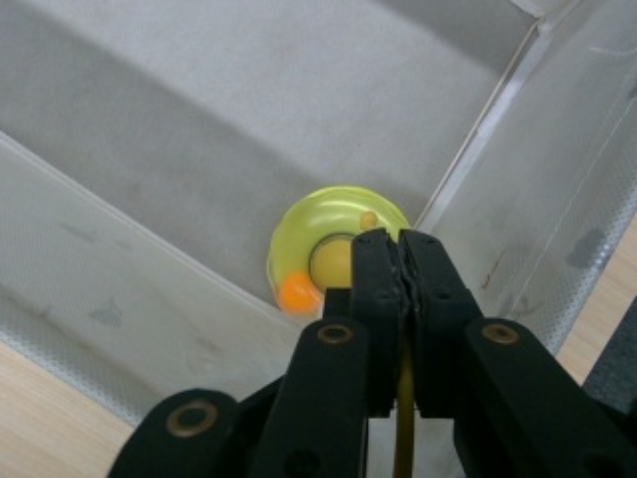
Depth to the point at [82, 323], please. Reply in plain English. From the viewpoint of this photo, the point at [82, 323] is 14.3 cm away.
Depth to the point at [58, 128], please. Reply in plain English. From the viewpoint of this photo, the point at [58, 128] is 29.9 cm away.
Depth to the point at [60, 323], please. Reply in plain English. From the viewpoint of this photo, the point at [60, 323] is 13.3 cm away.
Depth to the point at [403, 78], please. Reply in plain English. From the viewpoint of this photo, the point at [403, 78] is 28.8 cm away.
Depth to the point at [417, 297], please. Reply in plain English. From the viewpoint of this photo, the point at [417, 297] is 8.6 cm away.
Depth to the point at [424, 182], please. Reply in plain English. From the viewpoint of this photo, the point at [424, 182] is 28.9 cm away.
